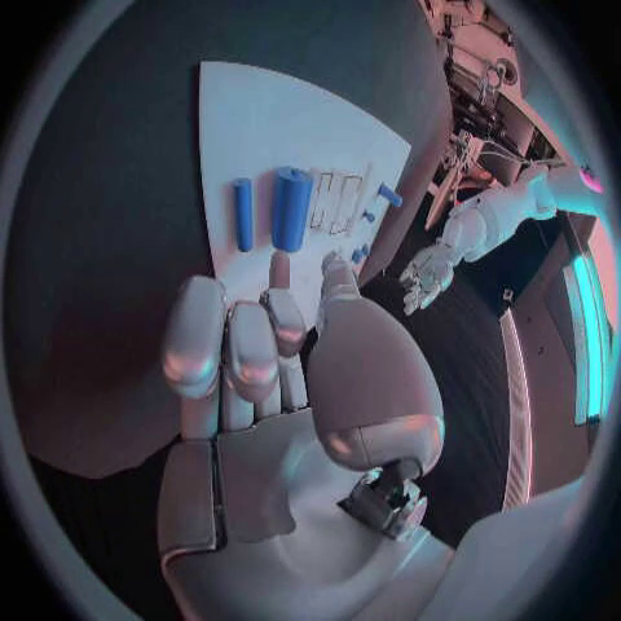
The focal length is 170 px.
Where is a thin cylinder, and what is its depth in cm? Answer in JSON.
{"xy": [243, 214], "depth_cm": 12.0}
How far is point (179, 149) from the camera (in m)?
0.074
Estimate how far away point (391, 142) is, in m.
0.217
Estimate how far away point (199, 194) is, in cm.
10.2
